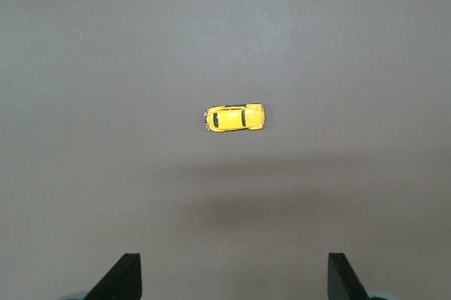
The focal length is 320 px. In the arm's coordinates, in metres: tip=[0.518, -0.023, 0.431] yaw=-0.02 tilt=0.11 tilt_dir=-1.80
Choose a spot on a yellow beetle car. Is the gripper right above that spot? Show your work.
Yellow beetle car: at (248, 116)
Spot straight below the gripper: (255, 127)
Error right in the picture ≈ -0.011 m
Error up in the picture ≈ 0.021 m
Picture right, in the arm's axes = (cos(yaw), sin(yaw)) = (cos(-0.02), sin(-0.02)) = (1.000, -0.020)
Picture up, in the arm's axes = (-sin(yaw), cos(yaw)) = (0.020, 1.000)
Move = error right · picture right + error up · picture up = -0.011 · (1.000, -0.020) + 0.021 · (0.020, 1.000) = (-0.011, 0.021) m
Goal = tip + move = (0.518, -0.023) + (-0.011, 0.021) = (0.507, -0.002) m
Distance to move = √((-0.011)² + 0.021²) = 0.024 m
Lined up (within 0.02 m)? 0.024 ≥ 0.02, so no
